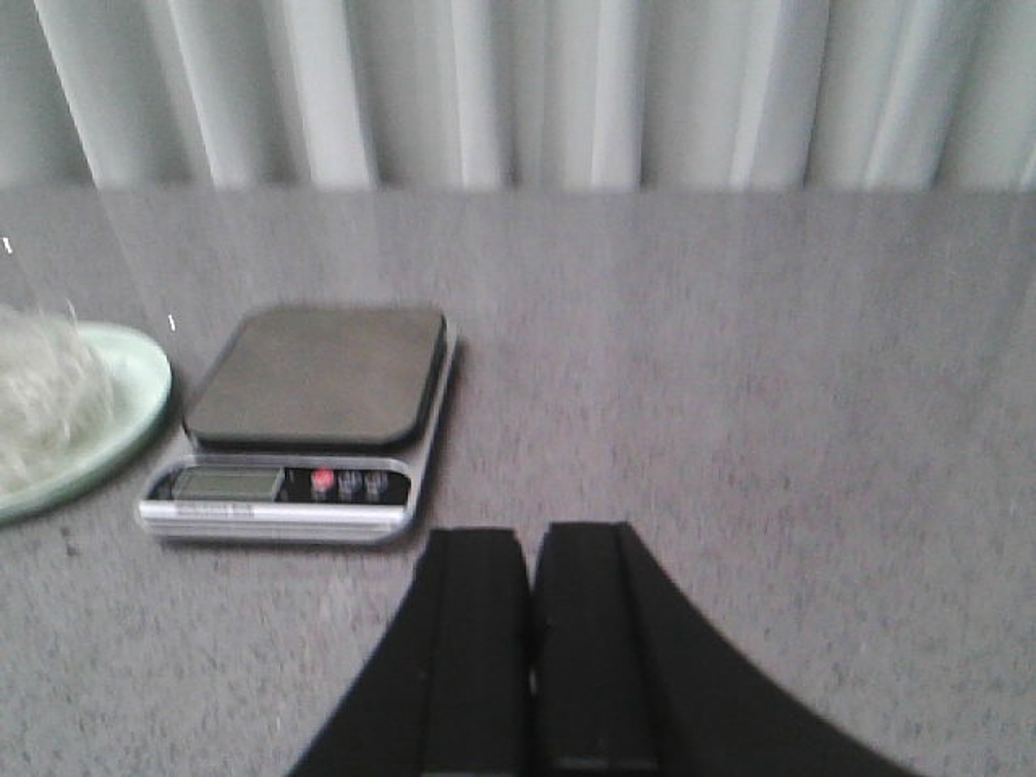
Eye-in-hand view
**Tell me if the scale @ (311, 421) is wider than 30 cm.
1. No
2. Yes**
1.

**Identify the one closer to the camera: the scale @ (311, 421) or the plate @ (135, 360).
1. the plate
2. the scale**
2.

